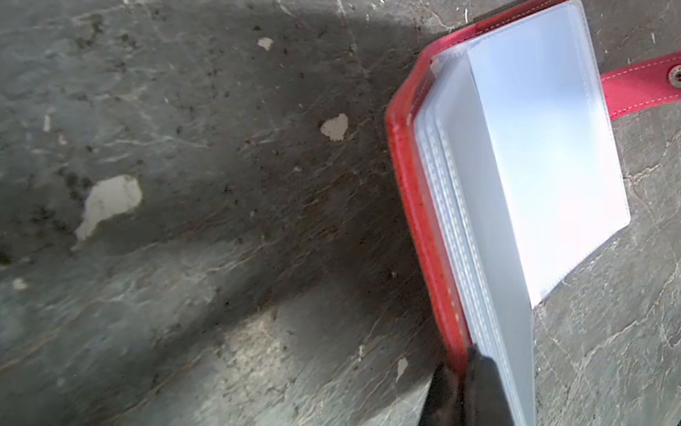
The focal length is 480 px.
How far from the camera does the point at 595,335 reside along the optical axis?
212 millimetres

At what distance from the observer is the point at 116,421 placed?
0.389ft

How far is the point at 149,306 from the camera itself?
11.7 centimetres

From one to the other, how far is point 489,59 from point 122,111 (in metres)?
0.103

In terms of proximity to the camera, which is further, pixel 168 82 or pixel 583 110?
pixel 583 110

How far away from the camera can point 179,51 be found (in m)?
0.112

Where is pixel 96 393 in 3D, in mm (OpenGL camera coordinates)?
(-45, -31, -116)

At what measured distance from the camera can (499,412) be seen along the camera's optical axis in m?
0.078

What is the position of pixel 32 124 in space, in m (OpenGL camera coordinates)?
(-0.054, 0.017, -0.104)

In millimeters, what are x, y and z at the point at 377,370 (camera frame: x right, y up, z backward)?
(13, -41, -148)

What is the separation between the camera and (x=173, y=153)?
11.4cm

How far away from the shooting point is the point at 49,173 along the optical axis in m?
0.106

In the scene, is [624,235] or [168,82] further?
[624,235]

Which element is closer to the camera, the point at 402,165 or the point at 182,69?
the point at 402,165

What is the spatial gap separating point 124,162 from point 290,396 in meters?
0.066

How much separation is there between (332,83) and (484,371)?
0.078m

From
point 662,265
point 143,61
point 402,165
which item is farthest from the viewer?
point 662,265

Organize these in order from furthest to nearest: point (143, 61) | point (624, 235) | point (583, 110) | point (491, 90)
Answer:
point (624, 235) > point (583, 110) > point (491, 90) > point (143, 61)

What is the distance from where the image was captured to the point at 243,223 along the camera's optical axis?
0.123 metres

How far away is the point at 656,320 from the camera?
245 mm
